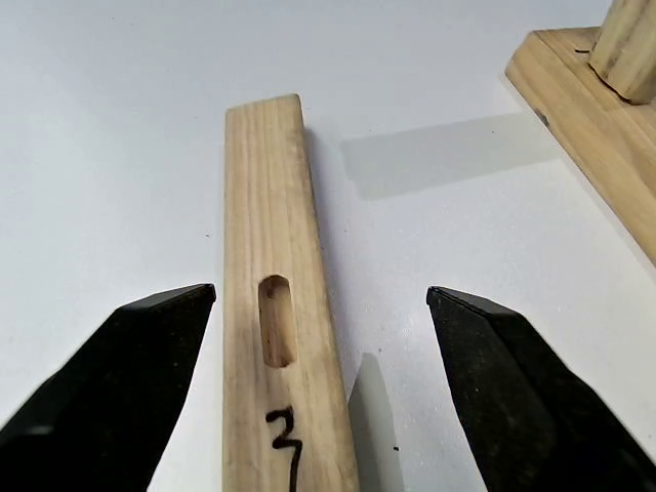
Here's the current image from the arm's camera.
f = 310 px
Estimate depth: the spot at pixel (254, 188). Report lengths in mm. Leave out the unit. Answer: 134
Estimate depth: the spot at pixel (450, 144). Report lengths in mm. Leave out the unit. Answer: 168
Estimate depth: the spot at pixel (248, 314). Report lengths in mm. Leave out the unit. Answer: 110
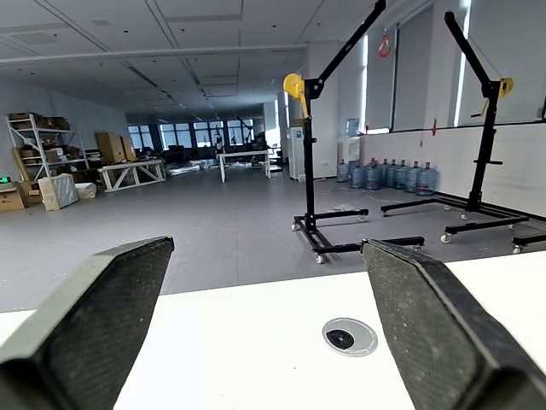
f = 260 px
Estimate depth: the spot at pixel (318, 320). Report lengths in mm. Leave out the unit. Answer: 323
Estimate depth: the spot at pixel (486, 289). Report lengths in mm. Leave out the unit. Answer: 354
Estimate depth: the spot at pixel (438, 278). Report lengths in mm. Leave out the unit. Answer: 61
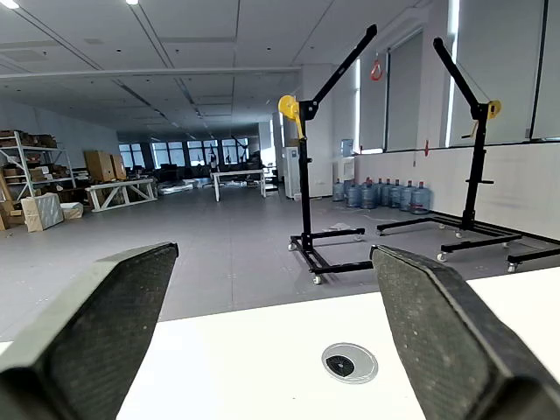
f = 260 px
Estimate depth: the spot at pixel (419, 353). Report lengths in mm. Leave out the unit. Answer: 67
Estimate depth: the spot at pixel (226, 350). Report lengths in mm. Leave out the unit. Answer: 327
Estimate depth: the spot at pixel (318, 381). Report lengths in mm. Leave out the unit. Answer: 273
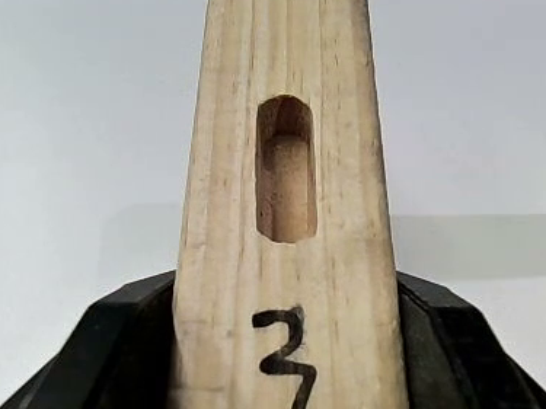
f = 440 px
Estimate depth: the spot at pixel (141, 307). Report lengths in mm. Leave out the unit. Answer: 71
Estimate depth: the spot at pixel (230, 141). Report lengths in mm. Leave out the unit. Answer: 96
Estimate depth: the spot at pixel (195, 227). Report lengths in mm. Leave out the unit. Answer: 86
